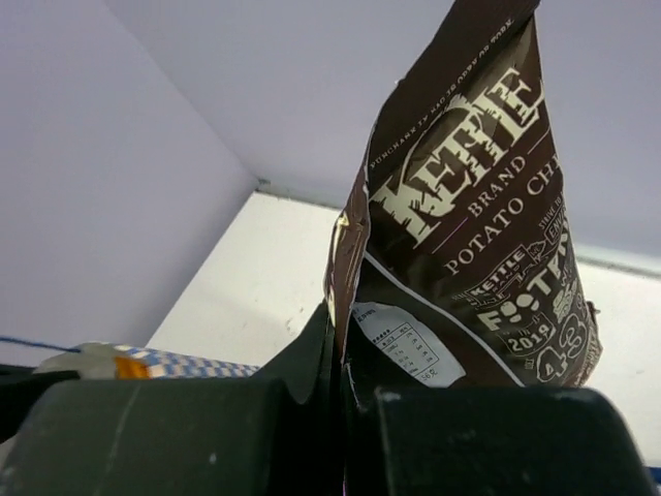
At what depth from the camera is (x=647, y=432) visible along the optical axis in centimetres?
40.7

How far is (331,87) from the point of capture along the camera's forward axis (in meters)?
0.554

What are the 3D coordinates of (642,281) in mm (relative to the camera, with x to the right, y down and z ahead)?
(366, 33, 483)

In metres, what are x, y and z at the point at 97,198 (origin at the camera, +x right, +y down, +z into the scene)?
(-0.437, -0.101, 0.729)

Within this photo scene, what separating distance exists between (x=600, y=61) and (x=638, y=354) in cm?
31.4

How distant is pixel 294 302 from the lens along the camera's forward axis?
0.707m

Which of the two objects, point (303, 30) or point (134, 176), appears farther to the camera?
point (134, 176)

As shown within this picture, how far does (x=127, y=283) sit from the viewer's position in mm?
809

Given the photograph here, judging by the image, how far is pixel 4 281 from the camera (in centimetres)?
65.4

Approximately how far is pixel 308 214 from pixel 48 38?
501mm

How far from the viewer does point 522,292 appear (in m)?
0.161

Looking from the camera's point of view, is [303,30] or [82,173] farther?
[82,173]

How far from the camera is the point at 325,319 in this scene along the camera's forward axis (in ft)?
0.397

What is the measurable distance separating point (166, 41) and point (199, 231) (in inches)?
15.10

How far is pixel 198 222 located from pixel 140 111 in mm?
253

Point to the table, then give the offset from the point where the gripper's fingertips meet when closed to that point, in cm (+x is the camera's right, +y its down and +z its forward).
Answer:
[413,258], offset (2.9, -1.6, -0.1)

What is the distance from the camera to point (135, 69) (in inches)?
28.46

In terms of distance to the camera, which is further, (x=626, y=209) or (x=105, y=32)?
(x=105, y=32)
